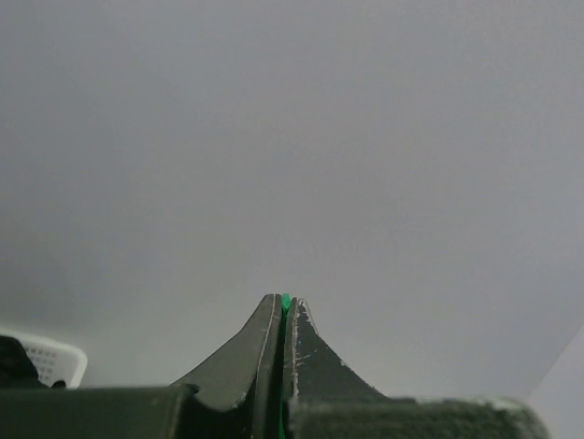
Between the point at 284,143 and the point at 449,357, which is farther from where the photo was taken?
the point at 449,357

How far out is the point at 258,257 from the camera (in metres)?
0.690

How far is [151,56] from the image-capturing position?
21.76 inches

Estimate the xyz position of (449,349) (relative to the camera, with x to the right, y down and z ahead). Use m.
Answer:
(0.322, 0.265, 0.834)

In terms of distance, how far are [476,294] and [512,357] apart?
0.215 m

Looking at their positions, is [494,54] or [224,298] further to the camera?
[224,298]

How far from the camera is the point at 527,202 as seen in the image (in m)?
0.720

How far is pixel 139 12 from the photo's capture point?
531 millimetres

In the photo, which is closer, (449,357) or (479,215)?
(479,215)

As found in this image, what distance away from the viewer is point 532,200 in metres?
0.720

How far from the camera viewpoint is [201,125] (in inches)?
23.44

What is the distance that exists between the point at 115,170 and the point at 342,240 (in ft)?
1.189

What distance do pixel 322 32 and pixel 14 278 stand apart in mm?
577

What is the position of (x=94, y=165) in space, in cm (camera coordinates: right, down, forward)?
(-27.6, -7.5, 59.7)

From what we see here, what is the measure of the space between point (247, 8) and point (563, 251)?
0.704 metres

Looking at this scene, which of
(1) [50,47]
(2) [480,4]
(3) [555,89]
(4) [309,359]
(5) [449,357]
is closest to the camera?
(4) [309,359]

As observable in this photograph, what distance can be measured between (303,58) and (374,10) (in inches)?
4.44

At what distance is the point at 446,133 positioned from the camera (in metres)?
0.648

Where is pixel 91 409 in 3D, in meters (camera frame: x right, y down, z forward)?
(-0.016, 0.015, 0.032)

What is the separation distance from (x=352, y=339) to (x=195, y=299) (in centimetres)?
30.3

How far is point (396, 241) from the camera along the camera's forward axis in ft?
2.343

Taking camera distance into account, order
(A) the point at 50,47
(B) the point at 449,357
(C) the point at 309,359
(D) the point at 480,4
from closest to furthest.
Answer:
1. (C) the point at 309,359
2. (A) the point at 50,47
3. (D) the point at 480,4
4. (B) the point at 449,357

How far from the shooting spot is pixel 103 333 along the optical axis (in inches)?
27.68
